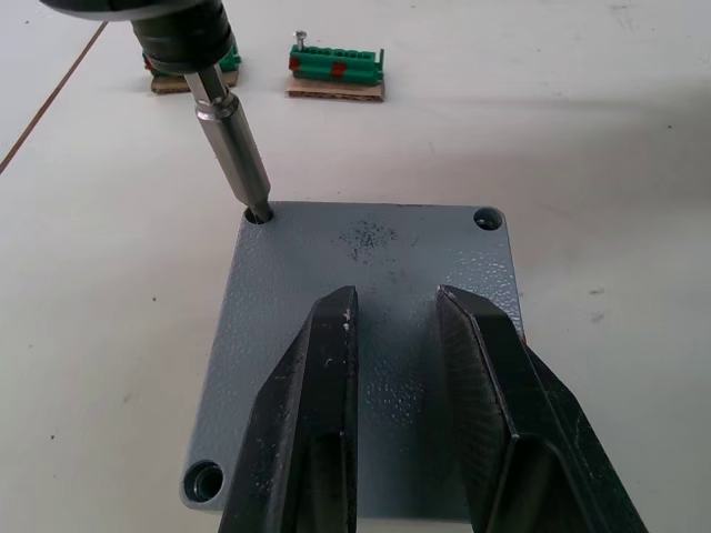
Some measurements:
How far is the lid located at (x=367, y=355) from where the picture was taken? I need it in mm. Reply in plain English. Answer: From where the picture was taken, the lid located at (x=367, y=355) is about 95 mm away.
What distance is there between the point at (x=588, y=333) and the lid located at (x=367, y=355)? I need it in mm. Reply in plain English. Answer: The point at (x=588, y=333) and the lid located at (x=367, y=355) sit about 101 mm from each other.
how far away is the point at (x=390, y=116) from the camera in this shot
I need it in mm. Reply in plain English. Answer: The range from the camera to the point at (x=390, y=116) is 215 mm.
